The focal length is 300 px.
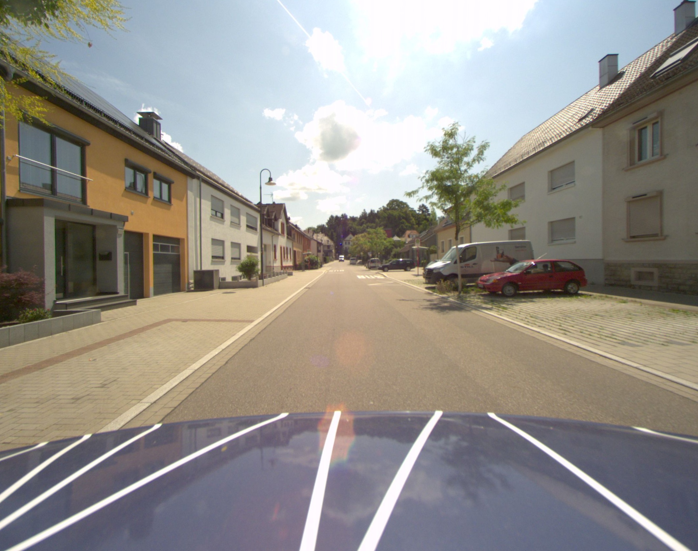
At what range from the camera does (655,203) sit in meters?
11.4

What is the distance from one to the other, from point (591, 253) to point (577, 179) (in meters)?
3.72

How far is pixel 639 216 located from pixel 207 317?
639 inches

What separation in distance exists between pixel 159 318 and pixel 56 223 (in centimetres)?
408

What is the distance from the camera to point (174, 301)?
41.7ft

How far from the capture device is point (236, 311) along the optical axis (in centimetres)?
991

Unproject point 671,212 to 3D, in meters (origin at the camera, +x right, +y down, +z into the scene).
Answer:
(11.34, -2.25, 10.92)

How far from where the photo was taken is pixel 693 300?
10.4 metres

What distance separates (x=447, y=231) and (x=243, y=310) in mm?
27614

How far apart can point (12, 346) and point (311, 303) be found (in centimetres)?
793

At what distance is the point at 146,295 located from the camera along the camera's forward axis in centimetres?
1301

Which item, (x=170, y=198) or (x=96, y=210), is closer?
(x=96, y=210)

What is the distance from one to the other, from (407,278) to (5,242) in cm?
2240

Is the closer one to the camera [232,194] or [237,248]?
[232,194]

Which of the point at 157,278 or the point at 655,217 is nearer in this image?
the point at 655,217

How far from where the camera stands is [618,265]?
13023 millimetres

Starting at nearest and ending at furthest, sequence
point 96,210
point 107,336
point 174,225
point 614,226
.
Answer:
point 107,336 < point 96,210 < point 614,226 < point 174,225

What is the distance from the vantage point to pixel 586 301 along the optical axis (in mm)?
10831

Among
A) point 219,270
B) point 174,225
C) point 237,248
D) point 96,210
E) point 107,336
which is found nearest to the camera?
point 107,336

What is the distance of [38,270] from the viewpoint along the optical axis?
735 cm

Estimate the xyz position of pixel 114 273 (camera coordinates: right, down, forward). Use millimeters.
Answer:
(-7968, -93, 9832)

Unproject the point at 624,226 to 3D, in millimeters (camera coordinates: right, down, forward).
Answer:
(11321, -2055, 12711)

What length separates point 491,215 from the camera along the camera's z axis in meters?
12.4
